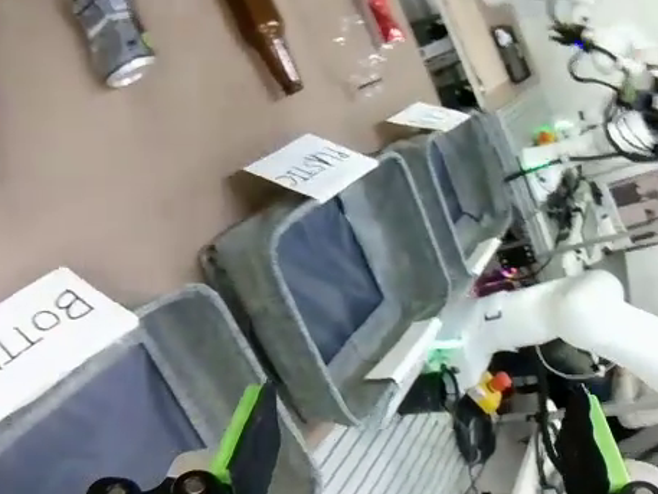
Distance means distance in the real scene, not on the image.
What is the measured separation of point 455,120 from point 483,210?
0.234 m

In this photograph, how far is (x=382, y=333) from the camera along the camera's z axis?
26.36 inches

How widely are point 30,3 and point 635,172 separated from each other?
277.2cm

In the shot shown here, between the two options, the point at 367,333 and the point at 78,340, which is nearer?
the point at 78,340

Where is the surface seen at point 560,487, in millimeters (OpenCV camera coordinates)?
(584, 614, 1141)

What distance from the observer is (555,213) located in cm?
202.3

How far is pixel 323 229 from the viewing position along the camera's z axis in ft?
2.120

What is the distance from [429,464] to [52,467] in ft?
2.577

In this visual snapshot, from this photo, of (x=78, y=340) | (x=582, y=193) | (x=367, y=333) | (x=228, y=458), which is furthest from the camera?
(x=582, y=193)

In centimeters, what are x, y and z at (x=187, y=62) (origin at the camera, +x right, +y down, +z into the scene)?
(-15.9, -20.4, 54.4)

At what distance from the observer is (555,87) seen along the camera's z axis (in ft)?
9.225

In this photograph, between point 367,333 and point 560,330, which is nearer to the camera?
point 367,333

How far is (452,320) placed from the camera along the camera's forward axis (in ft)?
3.236

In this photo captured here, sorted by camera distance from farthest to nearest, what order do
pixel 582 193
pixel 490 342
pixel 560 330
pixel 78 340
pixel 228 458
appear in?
pixel 582 193 > pixel 490 342 > pixel 560 330 > pixel 78 340 > pixel 228 458

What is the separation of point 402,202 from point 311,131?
0.153m

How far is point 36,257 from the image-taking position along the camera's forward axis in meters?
0.379

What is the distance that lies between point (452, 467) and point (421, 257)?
0.568m

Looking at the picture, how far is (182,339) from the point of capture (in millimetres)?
446

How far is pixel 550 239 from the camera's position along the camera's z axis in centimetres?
197.1

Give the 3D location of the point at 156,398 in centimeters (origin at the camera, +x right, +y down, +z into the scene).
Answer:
(-15.3, 12.9, 42.7)

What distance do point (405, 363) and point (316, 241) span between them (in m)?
0.181

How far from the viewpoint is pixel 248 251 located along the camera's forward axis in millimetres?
464

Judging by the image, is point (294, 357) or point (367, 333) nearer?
point (294, 357)
